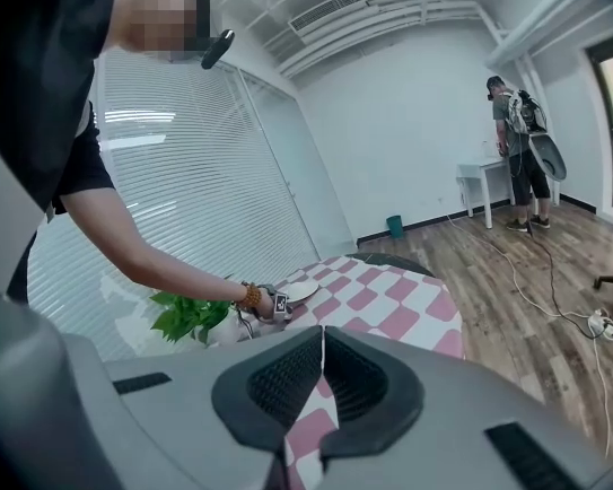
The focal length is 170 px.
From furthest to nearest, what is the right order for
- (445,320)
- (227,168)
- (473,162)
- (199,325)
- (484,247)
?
1. (473,162)
2. (484,247)
3. (227,168)
4. (199,325)
5. (445,320)

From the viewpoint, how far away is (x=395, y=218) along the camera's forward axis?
1.97 m

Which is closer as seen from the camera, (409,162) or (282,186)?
(282,186)

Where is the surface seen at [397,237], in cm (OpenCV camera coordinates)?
(116.8, -9.7, 198.5)

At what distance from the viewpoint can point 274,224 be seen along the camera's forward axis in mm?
1079

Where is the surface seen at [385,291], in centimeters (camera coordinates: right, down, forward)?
(18.5, 11.2, 36.6)

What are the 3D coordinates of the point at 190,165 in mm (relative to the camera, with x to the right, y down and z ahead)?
(-543, -361, 681)

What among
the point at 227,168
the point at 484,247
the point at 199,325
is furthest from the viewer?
the point at 484,247

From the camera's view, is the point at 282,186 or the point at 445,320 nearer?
the point at 445,320

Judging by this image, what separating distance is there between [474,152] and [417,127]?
806 millimetres

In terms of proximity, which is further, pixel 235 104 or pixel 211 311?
pixel 235 104

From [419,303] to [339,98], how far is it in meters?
2.43

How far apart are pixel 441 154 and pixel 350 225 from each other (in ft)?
4.93

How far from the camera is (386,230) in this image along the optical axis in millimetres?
2132

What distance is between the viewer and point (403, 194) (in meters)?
1.89

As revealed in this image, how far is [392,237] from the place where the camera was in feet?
6.72

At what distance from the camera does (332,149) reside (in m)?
1.98

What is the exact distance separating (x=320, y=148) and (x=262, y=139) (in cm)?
110.8

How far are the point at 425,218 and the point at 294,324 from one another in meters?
2.23

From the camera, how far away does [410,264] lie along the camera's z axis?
454mm

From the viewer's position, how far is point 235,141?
931mm

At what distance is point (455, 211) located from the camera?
168.8 centimetres

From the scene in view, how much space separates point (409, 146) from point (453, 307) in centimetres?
213.8
